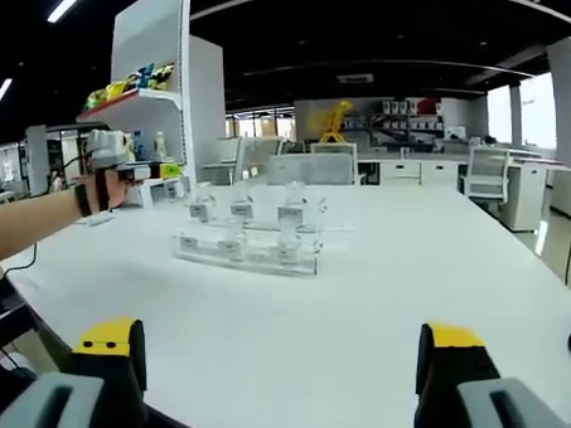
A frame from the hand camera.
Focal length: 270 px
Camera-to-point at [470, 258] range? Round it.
Approximately 46 centimeters
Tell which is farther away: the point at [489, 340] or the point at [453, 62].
The point at [453, 62]
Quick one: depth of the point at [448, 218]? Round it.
Approximately 71 centimeters
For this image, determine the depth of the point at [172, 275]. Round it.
Approximately 50 centimeters
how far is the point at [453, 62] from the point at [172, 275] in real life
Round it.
Approximately 575 centimeters
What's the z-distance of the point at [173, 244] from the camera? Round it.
Approximately 65 centimeters
